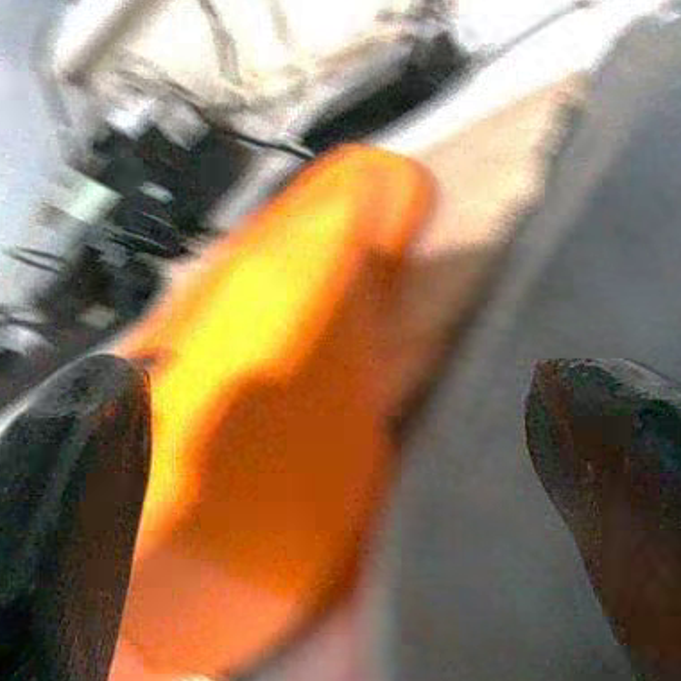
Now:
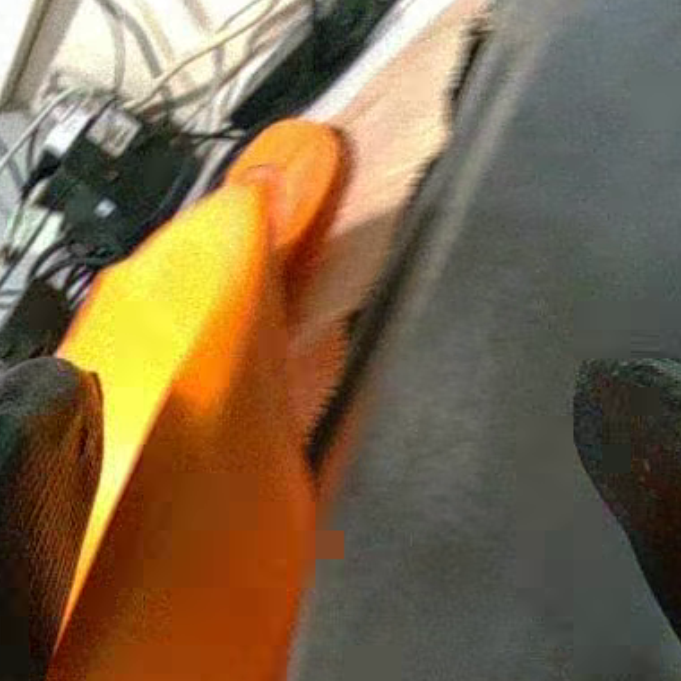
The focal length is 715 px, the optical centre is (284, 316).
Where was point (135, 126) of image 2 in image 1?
[198, 122]
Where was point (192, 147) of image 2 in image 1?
[249, 152]
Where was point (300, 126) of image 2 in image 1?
[381, 152]
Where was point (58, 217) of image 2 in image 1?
[105, 191]
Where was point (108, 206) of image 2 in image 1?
[161, 191]
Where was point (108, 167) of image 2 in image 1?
[165, 155]
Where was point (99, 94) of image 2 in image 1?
[168, 85]
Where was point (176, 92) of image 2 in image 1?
[244, 99]
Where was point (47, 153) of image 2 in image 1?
[105, 128]
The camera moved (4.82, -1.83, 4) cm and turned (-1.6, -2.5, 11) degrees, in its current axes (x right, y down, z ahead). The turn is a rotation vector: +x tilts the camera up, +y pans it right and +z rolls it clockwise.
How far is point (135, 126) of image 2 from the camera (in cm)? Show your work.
Match in image 1: (198, 122)
Lens distortion: small
With the camera's turn undone = (198, 122) rotated by (1.6, 2.5, -11) degrees = (191, 119)
Shift in x = 191 - 135 = 56 px
Pixels from centre = 191 - 284 = -93 px
Depth = (focal length · move right - pixels from centre · move ahead) / shift = (715 · 4.82 - (-93) · 4) / 56 = (3446.3 - (-372)) / 56 = 3818.3 / 56 = 68.2 cm
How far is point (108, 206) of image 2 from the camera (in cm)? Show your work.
Match in image 1: (161, 191)
Lens distortion: small
With the camera's turn undone = (161, 191) rotated by (1.6, 2.5, -11) degrees = (169, 194)
Shift in x = 169 - 108 = 61 px
Pixels from centre = 169 - 284 = -115 px
Depth = (focal length · move right - pixels from centre · move ahead) / shift = (715 · 4.82 - (-115) · 4) / 61 = (3446.3 - (-460)) / 61 = 3906.3 / 61 = 64.0 cm
